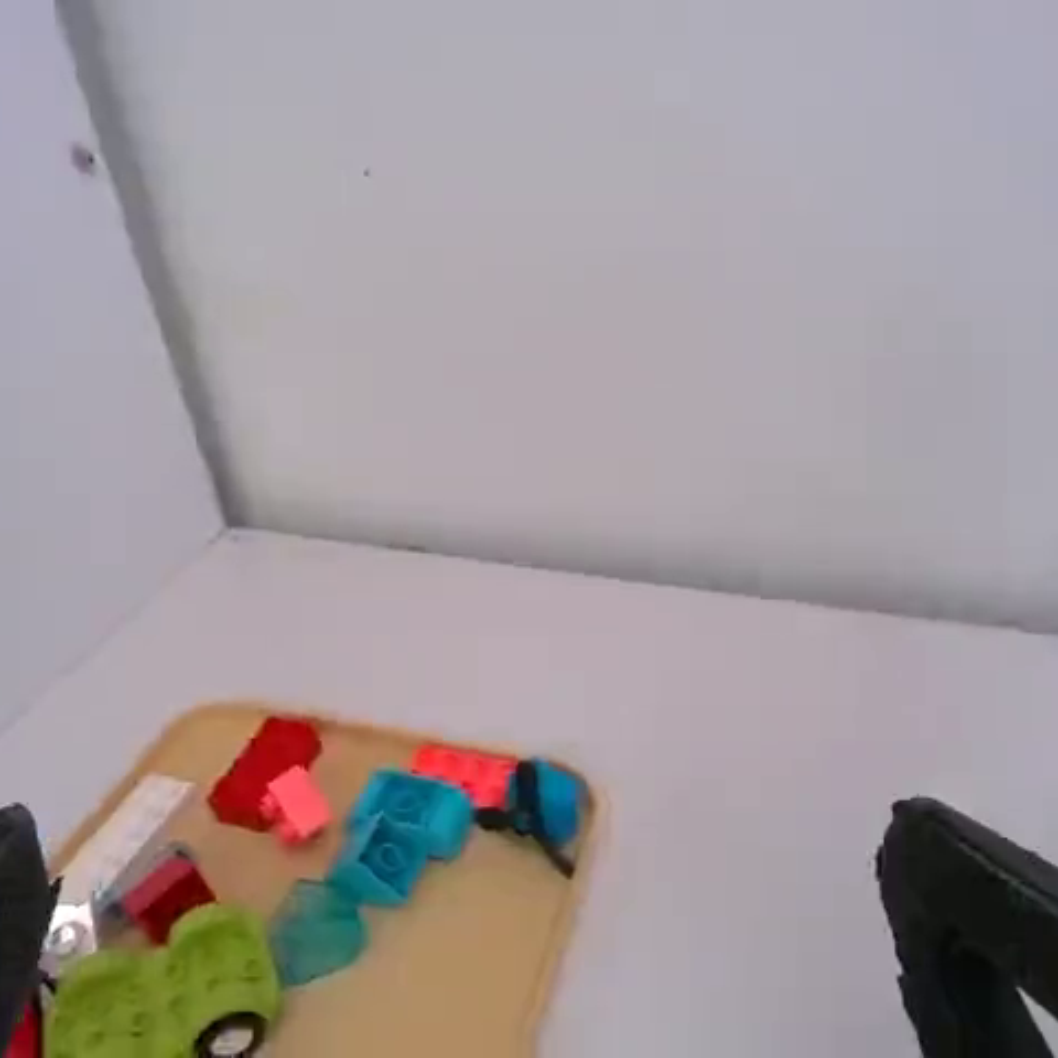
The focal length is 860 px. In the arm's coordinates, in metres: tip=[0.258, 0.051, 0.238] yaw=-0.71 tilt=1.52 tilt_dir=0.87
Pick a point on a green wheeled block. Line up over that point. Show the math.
Green wheeled block: pixel (159, 999)
Going straight down, the gripper lands: below the picture
Gap right in the picture ≈ -0.159 m
Gap up in the picture ≈ 0.152 m
Picture right, in the arm's axes = (cos(yaw), sin(yaw)) = (cos(-0.71), sin(-0.71)) = (0.758, -0.652)
Picture up, in the arm's axes = (-sin(yaw), cos(yaw)) = (0.652, 0.758)
Move = gap right * picture right + gap up * picture up = -0.159 * (0.758, -0.652) + 0.152 * (0.652, 0.758) = (-0.021, 0.219) m
Target = tip + move = (0.258, 0.051) + (-0.021, 0.219) = (0.237, 0.270) m
Distance to move = sqrt((-0.021)^2 + 0.219^2) = 0.220 m
Lined up before the move (within 0.02 m)? 0.220 >= 0.02, so no
